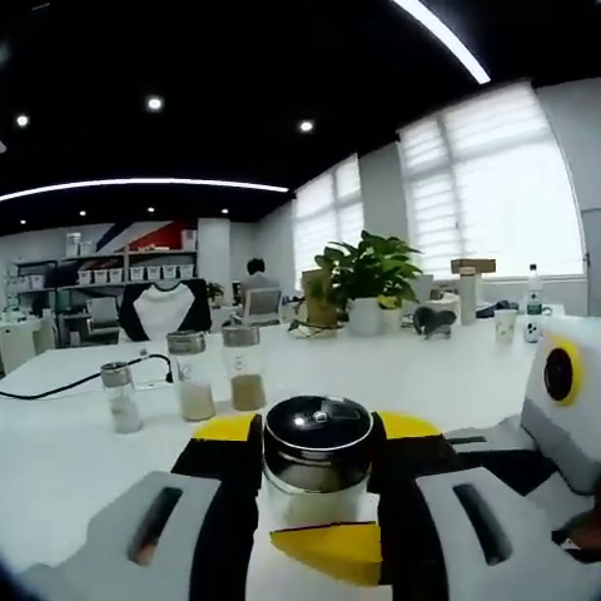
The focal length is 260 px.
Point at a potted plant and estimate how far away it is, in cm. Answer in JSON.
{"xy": [373, 269], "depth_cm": 83.7}
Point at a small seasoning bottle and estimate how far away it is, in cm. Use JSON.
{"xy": [117, 376], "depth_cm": 24.8}
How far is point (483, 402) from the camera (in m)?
0.302
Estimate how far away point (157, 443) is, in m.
0.238
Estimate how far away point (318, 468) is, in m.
0.083
